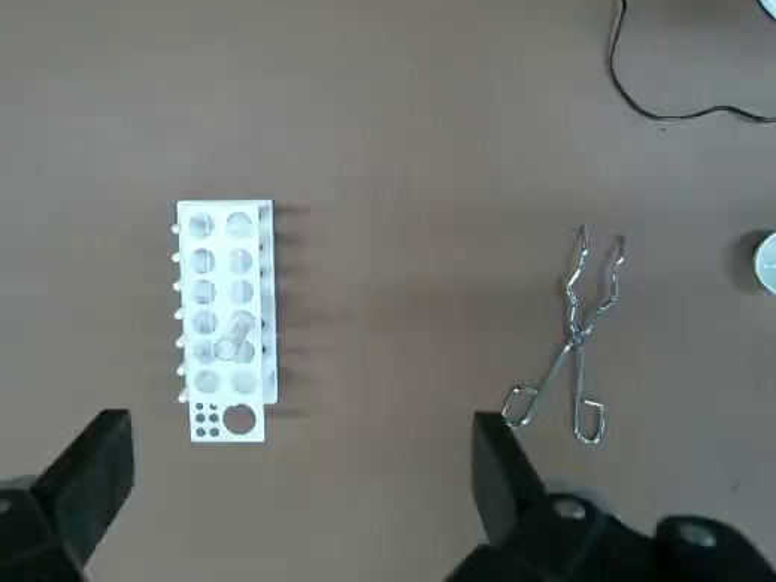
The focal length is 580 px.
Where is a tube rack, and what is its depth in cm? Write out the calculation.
Pixel: (226, 317)
Edges: (222, 200), (230, 442)
Size in pixels = √((230 - 222)² + (442 - 200)²) = 242 px
Physical size ≈ 22.6 cm
Distance from the camera = focal length · physical size / size in pixels = 580 · 22.6 / 242 = 54.2 cm
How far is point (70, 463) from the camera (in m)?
0.113
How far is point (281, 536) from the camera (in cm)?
65.0
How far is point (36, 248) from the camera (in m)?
0.623
